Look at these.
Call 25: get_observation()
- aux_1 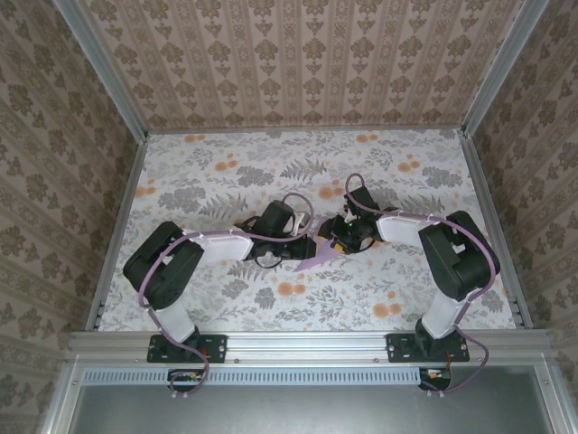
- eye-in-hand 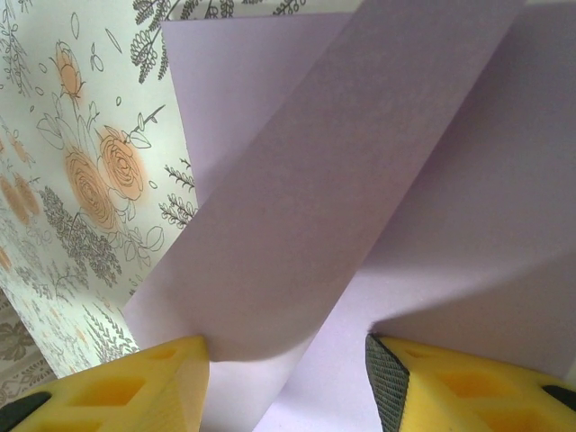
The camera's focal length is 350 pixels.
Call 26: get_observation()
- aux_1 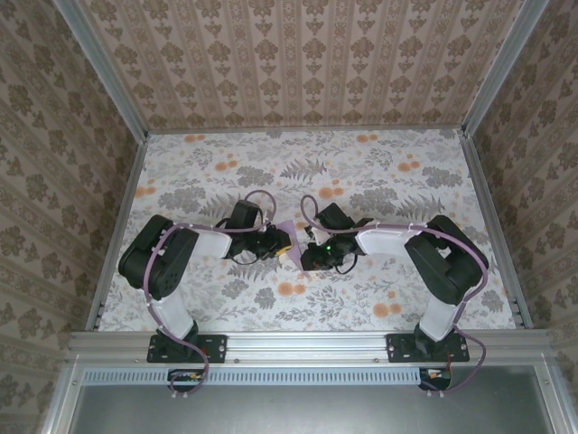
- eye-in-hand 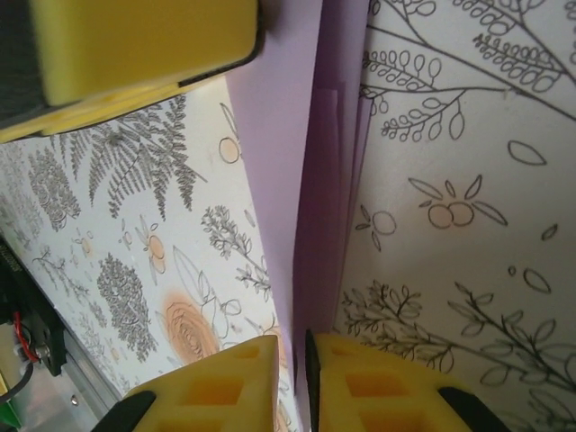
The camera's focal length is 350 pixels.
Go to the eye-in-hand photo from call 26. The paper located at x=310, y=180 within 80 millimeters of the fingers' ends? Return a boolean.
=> true
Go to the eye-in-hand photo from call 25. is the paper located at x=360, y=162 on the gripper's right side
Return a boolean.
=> true
